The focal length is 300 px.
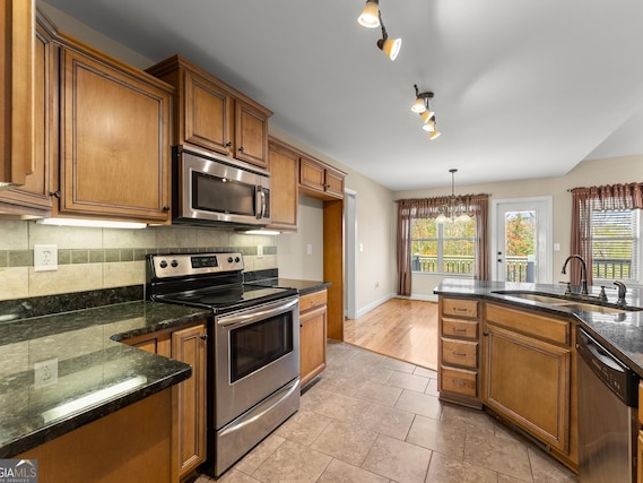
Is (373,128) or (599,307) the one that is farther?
(373,128)

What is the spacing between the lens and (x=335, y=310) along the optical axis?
12.7ft

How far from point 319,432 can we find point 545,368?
146 cm

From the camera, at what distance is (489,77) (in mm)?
2165

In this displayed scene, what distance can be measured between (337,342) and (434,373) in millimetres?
1273

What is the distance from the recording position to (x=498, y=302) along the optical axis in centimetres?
206

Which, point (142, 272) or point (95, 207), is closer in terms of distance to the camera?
point (95, 207)

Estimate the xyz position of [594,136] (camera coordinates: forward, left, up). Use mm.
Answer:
(3302, -3070, 1178)

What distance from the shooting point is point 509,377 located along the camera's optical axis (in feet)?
6.50

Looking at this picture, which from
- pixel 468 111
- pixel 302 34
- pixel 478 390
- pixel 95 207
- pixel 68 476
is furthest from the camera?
pixel 468 111

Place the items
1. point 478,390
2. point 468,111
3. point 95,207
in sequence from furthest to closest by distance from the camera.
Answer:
point 468,111 > point 478,390 > point 95,207

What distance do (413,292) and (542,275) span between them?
2404mm

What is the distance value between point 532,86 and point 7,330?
3.46m

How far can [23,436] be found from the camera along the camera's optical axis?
0.59m

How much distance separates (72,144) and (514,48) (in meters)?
2.47

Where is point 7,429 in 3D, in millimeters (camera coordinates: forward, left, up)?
(604, 616, -369)

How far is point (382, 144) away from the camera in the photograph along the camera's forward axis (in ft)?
11.9

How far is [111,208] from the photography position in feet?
4.92

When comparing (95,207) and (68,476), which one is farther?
(95,207)

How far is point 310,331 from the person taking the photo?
8.47 ft

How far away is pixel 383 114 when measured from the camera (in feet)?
9.18

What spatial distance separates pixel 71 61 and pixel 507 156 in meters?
4.64

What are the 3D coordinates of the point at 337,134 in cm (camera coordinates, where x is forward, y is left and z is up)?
(330, -18, 118)
